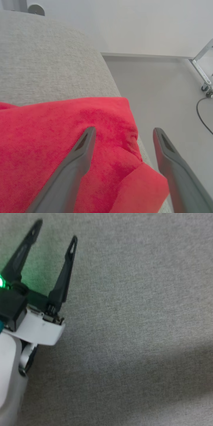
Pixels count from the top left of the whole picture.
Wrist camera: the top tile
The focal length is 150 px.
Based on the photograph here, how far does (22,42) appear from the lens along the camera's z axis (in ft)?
0.66

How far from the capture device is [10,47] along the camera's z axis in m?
0.19

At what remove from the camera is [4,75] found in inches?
6.69

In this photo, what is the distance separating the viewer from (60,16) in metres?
0.46

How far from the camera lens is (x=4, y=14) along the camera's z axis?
0.742ft
